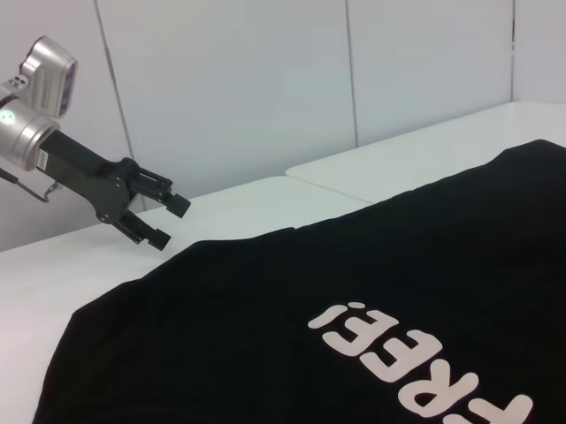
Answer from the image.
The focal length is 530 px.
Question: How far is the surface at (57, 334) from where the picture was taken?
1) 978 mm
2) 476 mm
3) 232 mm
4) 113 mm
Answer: 2

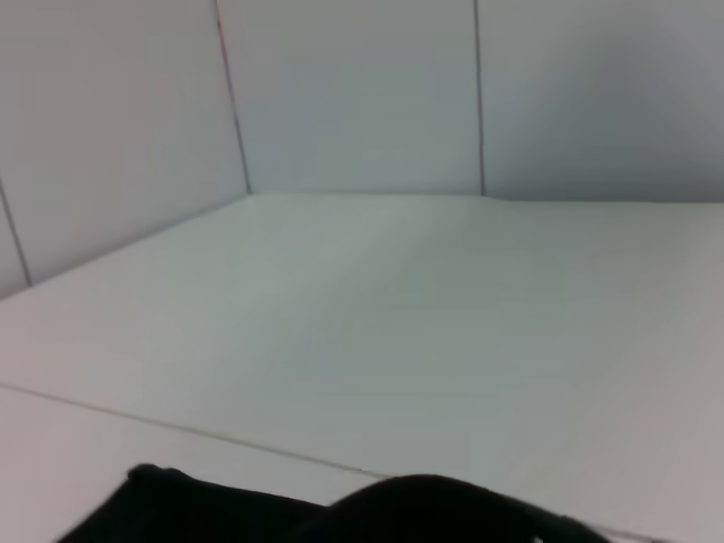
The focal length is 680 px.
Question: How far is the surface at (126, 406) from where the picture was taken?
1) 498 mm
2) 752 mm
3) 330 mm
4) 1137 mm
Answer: 1

